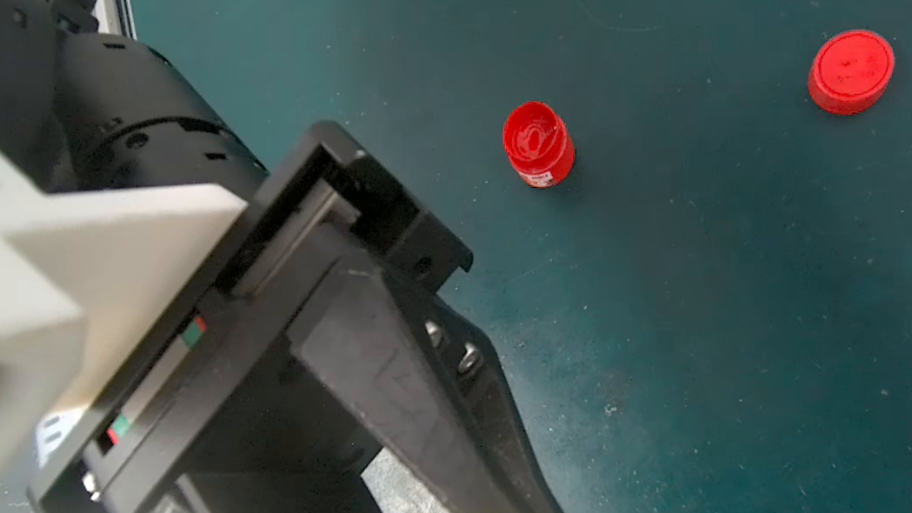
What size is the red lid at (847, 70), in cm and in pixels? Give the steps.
Physical size: about 3.3 cm
Endpoints: (817, 55), (885, 89)
Size in pixels = sqrt((885 - 817)^2 + (89 - 55)^2) = 76 px
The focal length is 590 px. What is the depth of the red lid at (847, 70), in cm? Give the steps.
Depth = focal length * physical size / size in pixels = 590 * 3.3 / 76 = 25.6 cm
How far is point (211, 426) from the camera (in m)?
0.112
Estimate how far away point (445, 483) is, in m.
0.103
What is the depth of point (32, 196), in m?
0.072
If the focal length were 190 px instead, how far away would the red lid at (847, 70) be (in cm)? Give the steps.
Depth = focal length * physical size / size in pixels = 190 * 3.3 / 76 = 8.2 cm
